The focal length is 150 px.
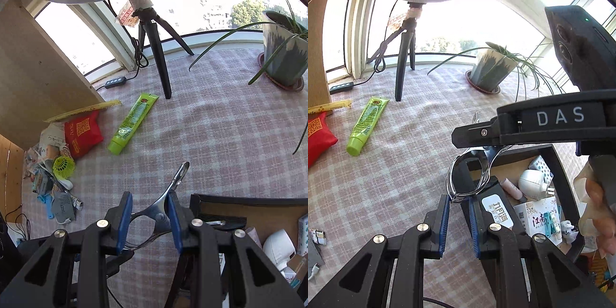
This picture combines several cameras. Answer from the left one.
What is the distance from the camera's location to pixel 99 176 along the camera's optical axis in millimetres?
300

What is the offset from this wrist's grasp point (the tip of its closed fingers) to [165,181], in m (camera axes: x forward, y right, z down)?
(0.119, 0.023, 0.007)

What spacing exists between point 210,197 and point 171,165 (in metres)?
0.097

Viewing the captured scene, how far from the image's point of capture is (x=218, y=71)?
26.2 cm

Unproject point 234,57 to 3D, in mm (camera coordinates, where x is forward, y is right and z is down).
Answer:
(255, 197, -232)

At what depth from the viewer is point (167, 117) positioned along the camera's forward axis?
10.88 inches

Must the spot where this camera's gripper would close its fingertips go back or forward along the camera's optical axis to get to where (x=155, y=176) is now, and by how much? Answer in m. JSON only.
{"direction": "forward", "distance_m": 0.128}

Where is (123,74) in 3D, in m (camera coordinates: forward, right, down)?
(0.362, -0.085, -0.226)

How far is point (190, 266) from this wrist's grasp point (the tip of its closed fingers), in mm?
140

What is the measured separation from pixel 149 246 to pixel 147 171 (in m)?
0.139

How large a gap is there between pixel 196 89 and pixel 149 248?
0.320 metres

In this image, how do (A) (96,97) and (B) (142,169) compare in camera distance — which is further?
(A) (96,97)

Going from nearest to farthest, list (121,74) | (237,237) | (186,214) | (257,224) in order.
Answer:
(237,237), (186,214), (257,224), (121,74)

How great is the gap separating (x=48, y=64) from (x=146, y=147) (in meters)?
0.282

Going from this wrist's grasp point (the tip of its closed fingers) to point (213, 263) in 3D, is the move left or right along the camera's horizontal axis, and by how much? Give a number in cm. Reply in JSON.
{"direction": "right", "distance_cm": 3.0}

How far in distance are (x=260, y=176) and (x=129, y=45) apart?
0.405 m

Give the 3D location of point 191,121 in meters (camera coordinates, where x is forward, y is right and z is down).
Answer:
(0.257, 0.070, -0.060)

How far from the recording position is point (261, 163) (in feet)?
0.638

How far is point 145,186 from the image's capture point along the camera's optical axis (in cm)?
25.8

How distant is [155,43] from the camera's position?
201 mm

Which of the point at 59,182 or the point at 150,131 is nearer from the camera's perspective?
the point at 150,131

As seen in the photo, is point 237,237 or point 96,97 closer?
point 237,237

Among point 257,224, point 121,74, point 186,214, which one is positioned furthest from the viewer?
point 121,74

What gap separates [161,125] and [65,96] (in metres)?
0.243

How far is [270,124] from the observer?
20.1 centimetres

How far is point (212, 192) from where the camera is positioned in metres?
0.215

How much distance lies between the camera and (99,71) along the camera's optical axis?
381 mm
